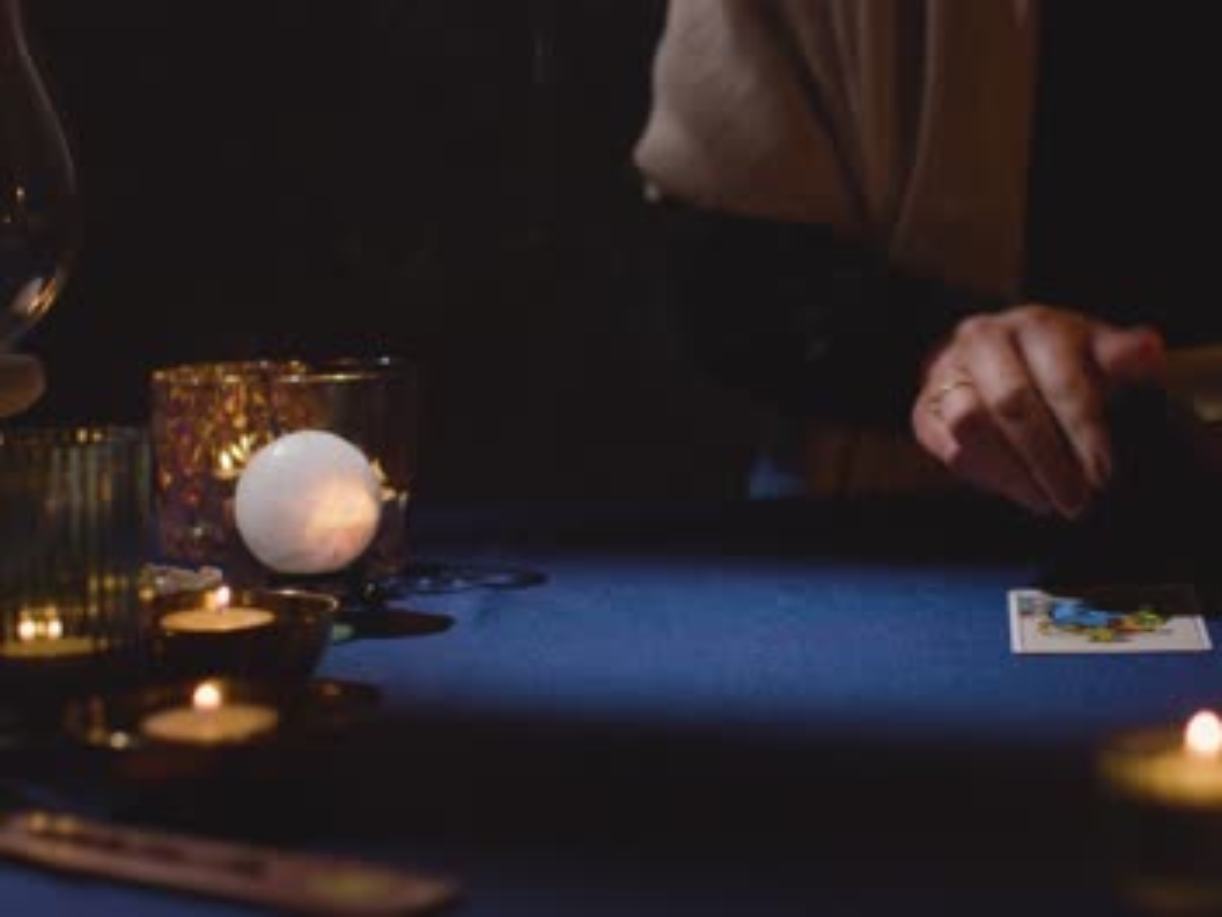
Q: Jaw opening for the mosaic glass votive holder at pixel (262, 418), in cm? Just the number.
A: 10.5
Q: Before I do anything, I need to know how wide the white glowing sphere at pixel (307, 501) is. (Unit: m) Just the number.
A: 0.057
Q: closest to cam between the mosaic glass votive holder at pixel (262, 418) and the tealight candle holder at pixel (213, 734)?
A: tealight candle holder
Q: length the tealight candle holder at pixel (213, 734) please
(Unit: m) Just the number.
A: 0.095
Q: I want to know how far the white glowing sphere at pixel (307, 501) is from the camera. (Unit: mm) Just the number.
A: 1420
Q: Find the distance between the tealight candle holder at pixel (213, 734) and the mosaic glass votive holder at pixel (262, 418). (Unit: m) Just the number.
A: 0.367
